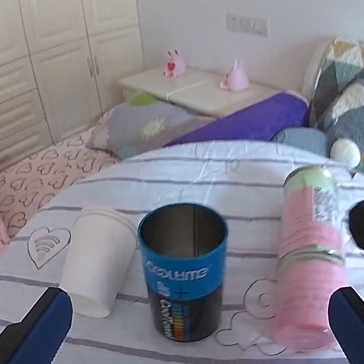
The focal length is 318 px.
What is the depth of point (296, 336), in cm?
22.2
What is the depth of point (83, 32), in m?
1.697
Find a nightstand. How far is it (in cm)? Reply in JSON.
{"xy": [200, 93], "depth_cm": 142.0}
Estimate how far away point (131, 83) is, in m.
1.654
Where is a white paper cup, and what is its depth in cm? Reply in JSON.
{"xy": [94, 262], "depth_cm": 27.2}
